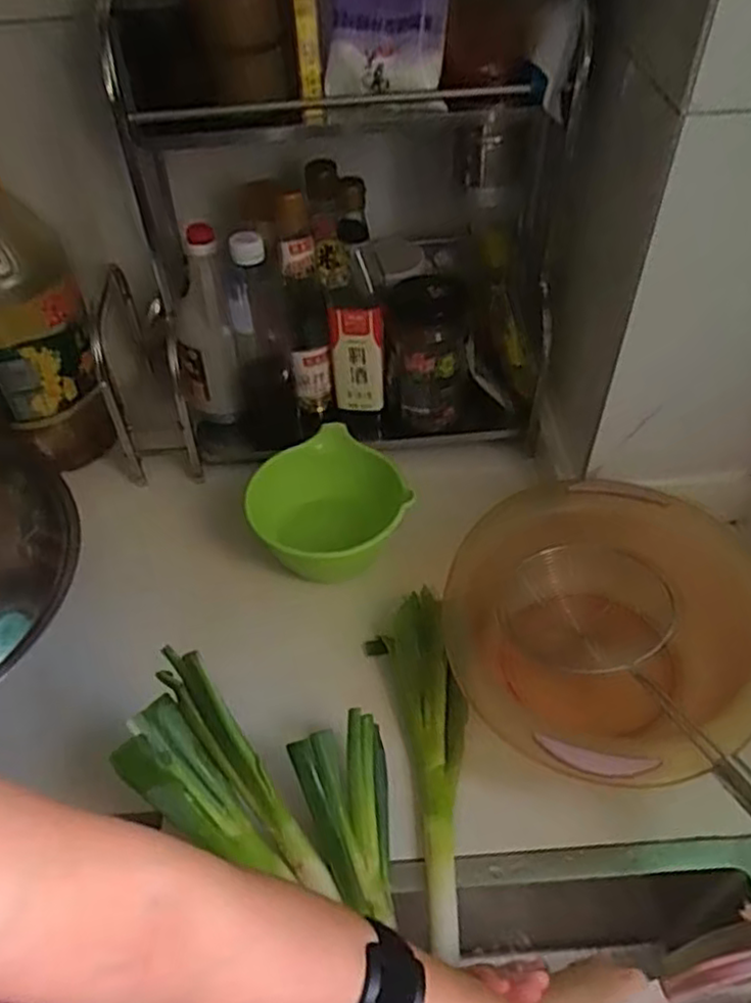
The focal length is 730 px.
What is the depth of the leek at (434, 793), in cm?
62.2
